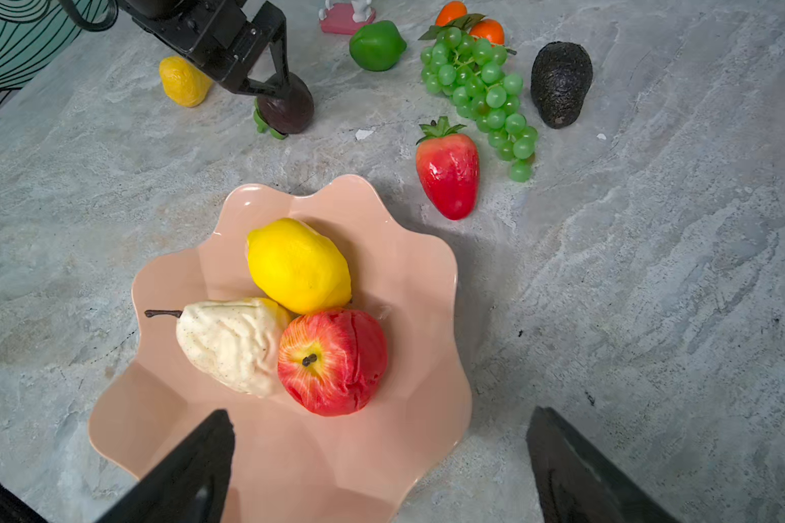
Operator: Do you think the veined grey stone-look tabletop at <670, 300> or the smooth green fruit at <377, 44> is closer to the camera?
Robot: The veined grey stone-look tabletop sits closer.
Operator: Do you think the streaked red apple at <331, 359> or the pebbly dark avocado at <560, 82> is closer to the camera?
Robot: The streaked red apple sits closer.
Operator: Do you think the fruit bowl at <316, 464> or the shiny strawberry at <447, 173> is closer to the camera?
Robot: The fruit bowl sits closer.
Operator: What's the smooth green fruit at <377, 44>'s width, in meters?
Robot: Approximately 0.060 meters.
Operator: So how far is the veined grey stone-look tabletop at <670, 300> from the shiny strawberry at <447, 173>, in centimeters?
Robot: My estimate is 19.6 centimeters.
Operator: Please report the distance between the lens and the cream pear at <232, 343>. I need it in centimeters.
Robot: Roughly 22.3 centimeters.
